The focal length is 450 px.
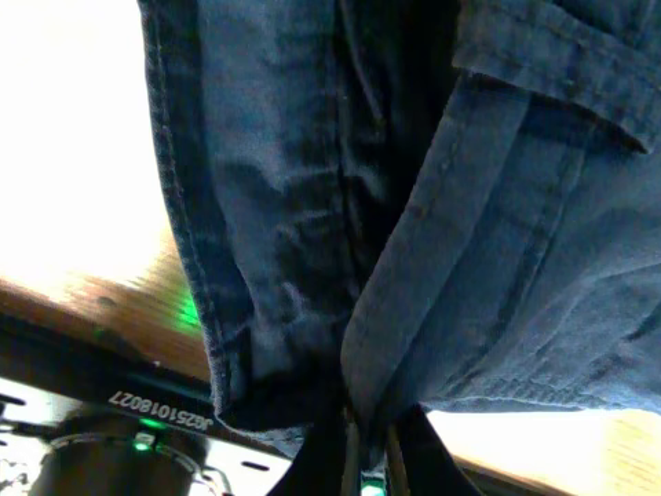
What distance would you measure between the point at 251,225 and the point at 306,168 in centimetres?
2.5

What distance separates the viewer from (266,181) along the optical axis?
13.6 centimetres

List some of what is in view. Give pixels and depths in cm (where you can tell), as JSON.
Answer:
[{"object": "green light", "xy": [186, 313]}, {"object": "white sticker", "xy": [152, 405], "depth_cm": 20.3}]

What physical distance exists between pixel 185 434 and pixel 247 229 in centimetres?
11.7

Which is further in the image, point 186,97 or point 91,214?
point 91,214

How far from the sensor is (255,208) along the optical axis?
0.14 m

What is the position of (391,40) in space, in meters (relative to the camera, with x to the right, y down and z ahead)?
(0.017, -0.056, 0.120)

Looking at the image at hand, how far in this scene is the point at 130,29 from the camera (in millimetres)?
124

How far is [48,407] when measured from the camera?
193mm

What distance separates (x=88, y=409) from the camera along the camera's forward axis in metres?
0.19

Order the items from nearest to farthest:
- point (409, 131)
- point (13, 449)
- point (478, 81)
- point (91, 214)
point (478, 81), point (409, 131), point (91, 214), point (13, 449)

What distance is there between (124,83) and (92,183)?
4.0cm

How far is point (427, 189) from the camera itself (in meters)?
0.11

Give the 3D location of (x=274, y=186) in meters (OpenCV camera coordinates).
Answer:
(-0.016, -0.018, 0.136)

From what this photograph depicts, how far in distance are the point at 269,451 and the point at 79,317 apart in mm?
104

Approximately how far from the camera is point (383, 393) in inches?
3.87

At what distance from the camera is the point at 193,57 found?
0.12 meters

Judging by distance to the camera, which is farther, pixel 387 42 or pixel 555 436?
pixel 555 436
